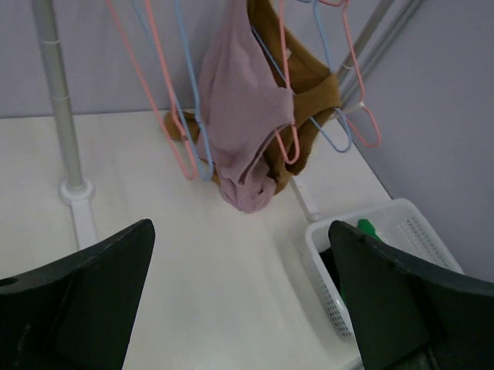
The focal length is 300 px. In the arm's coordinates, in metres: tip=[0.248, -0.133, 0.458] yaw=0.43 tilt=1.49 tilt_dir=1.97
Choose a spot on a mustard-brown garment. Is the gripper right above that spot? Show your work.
Mustard-brown garment: pixel (314, 85)
Going straight down, the gripper lands at: (161, 347)
Gap right in the picture ≈ 0.148 m
Gap up in the picture ≈ 0.332 m
Picture right, in the arm's axes = (cos(yaw), sin(yaw)) = (cos(0.43), sin(0.43)) = (0.909, 0.417)
Picture up, in the arm's axes = (-sin(yaw), cos(yaw)) = (-0.417, 0.909)
Move = gap right × picture right + gap up × picture up = 0.148 × (0.909, 0.417) + 0.332 × (-0.417, 0.909) = (-0.004, 0.364) m
Goal = tip + move = (0.248, -0.133) + (-0.004, 0.364) = (0.244, 0.231) m
Length of the move = √((-0.004)² + 0.364²) = 0.364 m
Lined up (within 0.02 m)? 0.364 ≥ 0.02, so no
